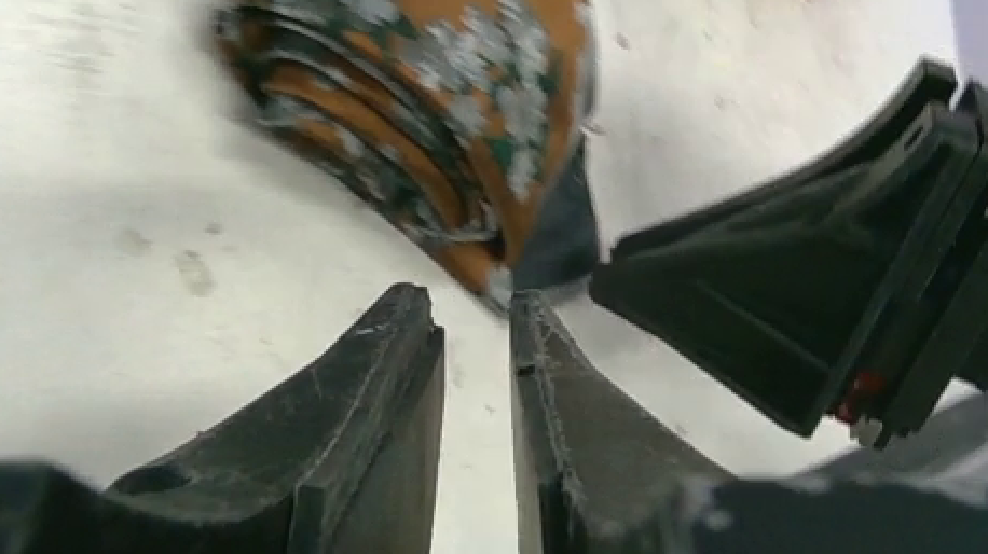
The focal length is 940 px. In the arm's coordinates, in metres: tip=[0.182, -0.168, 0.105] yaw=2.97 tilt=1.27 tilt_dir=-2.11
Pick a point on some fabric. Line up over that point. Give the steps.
Fabric: at (402, 26)
Spot straight below the gripper: (155, 332)
Gap right in the picture ≈ 0.021 m
Gap up in the picture ≈ 0.066 m
Picture right, in the arm's axes = (cos(yaw), sin(yaw)) = (cos(2.97), sin(2.97)) = (-0.985, 0.171)
Picture up, in the arm's axes = (-sin(yaw), cos(yaw)) = (-0.171, -0.985)
Move = gap right × picture right + gap up × picture up = 0.021 × (-0.985, 0.171) + 0.066 × (-0.171, -0.985) = (-0.032, -0.061) m
Goal = tip + move = (0.182, -0.168) + (-0.032, -0.061) = (0.150, -0.229) m
Length of the move = √((-0.032)² + (-0.061)²) = 0.069 m
Lined up before moving (within 0.02 m)? 0.069 ≥ 0.02, so no
